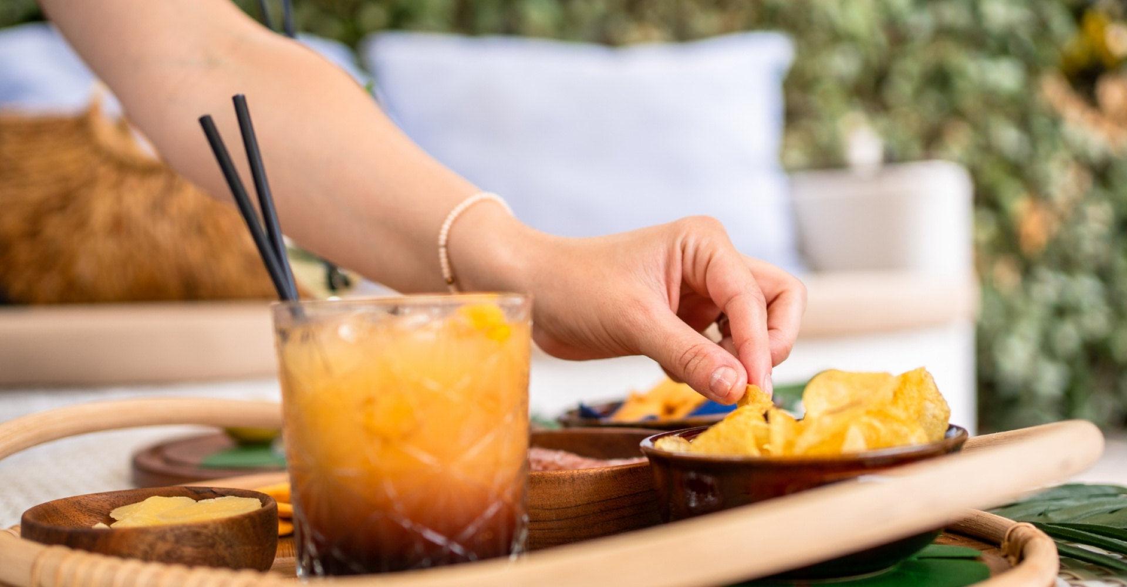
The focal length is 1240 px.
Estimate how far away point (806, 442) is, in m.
0.423
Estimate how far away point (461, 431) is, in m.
0.401
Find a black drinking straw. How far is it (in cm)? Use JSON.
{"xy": [263, 188], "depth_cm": 48.0}
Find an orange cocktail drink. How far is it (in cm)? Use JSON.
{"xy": [405, 429], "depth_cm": 39.6}
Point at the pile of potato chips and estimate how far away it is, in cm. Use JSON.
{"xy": [829, 419], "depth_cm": 43.0}
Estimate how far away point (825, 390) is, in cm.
47.6
